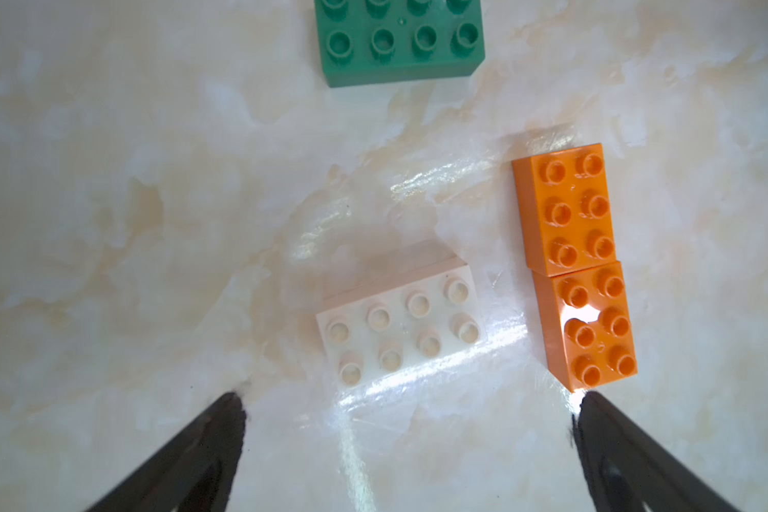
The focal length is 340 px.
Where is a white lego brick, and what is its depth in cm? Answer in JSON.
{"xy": [407, 320], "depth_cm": 14.1}
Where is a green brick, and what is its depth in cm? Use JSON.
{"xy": [394, 33], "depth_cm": 12.9}
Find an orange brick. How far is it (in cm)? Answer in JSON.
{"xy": [581, 299], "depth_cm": 14.7}
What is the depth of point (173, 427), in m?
0.147
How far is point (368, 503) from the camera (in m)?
0.159
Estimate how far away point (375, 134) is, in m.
0.152
